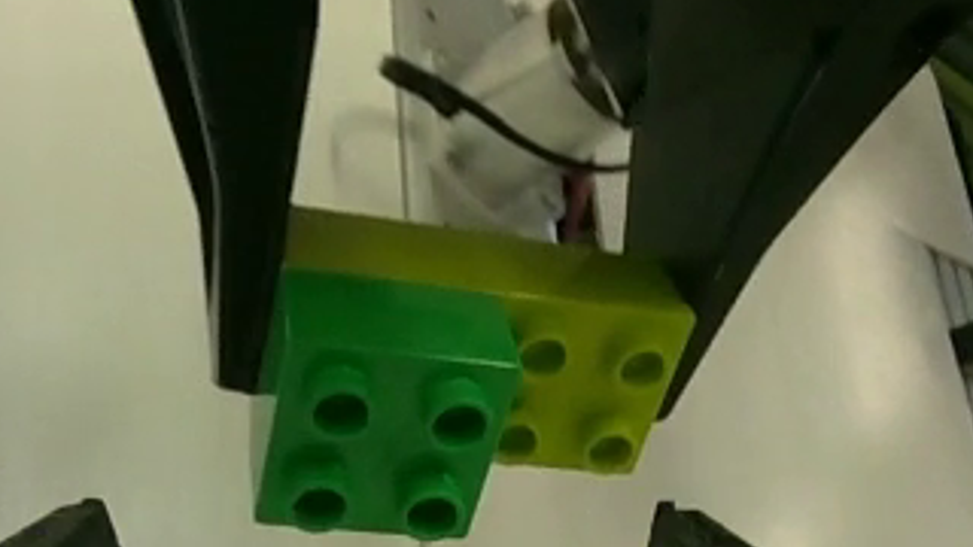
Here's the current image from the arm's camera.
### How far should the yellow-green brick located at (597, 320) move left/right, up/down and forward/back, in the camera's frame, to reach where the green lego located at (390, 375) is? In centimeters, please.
3.0 to the left, 0.9 down, 2.3 back

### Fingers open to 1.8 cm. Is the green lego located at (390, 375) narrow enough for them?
No.

